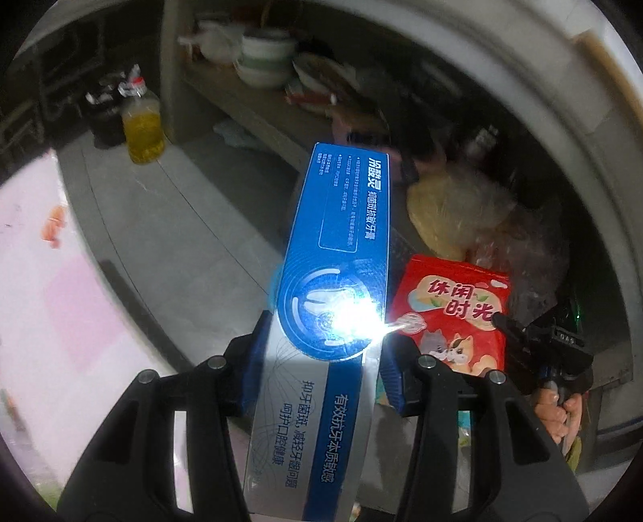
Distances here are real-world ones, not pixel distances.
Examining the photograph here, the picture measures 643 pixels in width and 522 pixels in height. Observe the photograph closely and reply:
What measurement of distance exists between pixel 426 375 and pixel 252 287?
65.1 centimetres

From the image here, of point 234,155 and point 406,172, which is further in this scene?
point 234,155

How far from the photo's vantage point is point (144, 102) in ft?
1.84

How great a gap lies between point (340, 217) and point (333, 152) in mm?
51

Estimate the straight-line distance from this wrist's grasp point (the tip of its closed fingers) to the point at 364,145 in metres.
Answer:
0.30

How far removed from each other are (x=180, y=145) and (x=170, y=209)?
0.34 meters

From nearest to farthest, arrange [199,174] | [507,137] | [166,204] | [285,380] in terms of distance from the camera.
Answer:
1. [285,380]
2. [507,137]
3. [166,204]
4. [199,174]

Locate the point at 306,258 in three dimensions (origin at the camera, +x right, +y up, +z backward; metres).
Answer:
(-0.008, -0.001, -0.108)

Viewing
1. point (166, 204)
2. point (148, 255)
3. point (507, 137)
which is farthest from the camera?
point (166, 204)

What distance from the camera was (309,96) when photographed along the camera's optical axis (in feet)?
1.15

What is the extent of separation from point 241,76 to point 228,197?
0.41 m

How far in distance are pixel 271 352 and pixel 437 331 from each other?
0.18m

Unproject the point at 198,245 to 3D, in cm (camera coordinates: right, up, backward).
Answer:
(-37.7, 3.1, -67.6)

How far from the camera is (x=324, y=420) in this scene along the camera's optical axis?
7.8cm

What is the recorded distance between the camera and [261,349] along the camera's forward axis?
9.0 centimetres

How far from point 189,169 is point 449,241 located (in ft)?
2.90

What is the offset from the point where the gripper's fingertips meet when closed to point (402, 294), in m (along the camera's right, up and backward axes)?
(0.085, -0.007, -0.124)

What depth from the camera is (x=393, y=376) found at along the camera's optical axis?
3.11 inches

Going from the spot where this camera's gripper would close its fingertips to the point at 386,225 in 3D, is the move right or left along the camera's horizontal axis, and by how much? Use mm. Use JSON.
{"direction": "right", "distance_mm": 31}

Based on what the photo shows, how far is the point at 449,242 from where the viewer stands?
1.380ft

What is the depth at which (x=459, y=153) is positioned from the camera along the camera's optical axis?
56.9 cm

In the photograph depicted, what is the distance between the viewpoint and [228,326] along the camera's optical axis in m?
0.60

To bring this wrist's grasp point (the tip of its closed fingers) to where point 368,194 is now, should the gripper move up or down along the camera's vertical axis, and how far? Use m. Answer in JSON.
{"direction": "up", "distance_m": 0.067}

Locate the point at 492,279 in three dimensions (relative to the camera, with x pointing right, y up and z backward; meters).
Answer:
(0.201, -0.028, -0.245)

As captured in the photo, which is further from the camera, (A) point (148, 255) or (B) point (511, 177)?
(A) point (148, 255)

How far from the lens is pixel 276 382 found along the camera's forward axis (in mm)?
85
